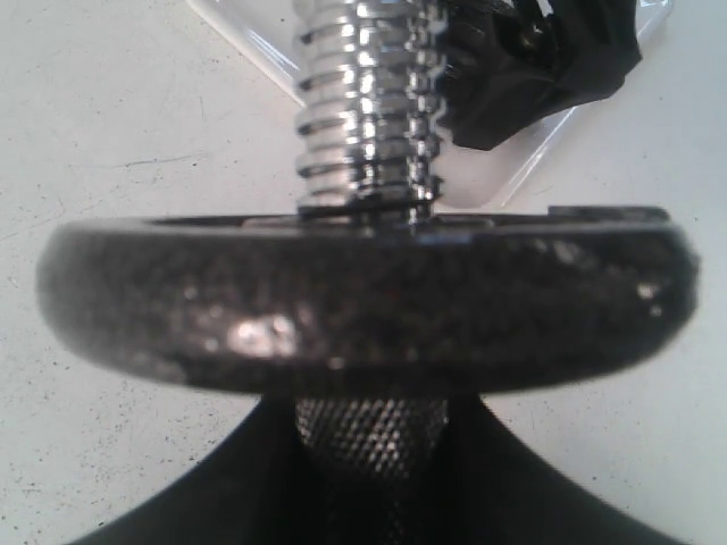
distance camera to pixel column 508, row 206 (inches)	10.4
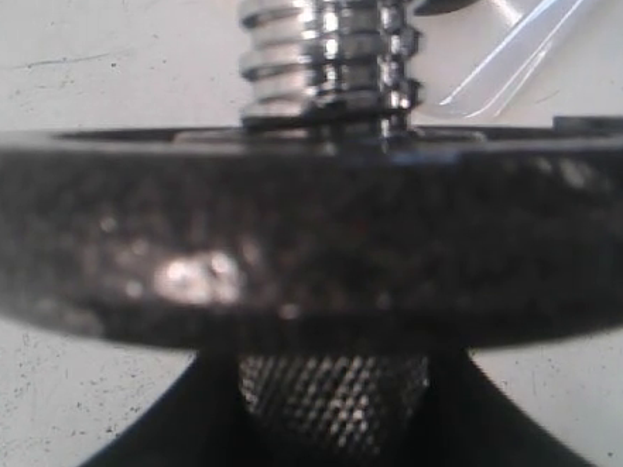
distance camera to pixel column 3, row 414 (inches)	7.4
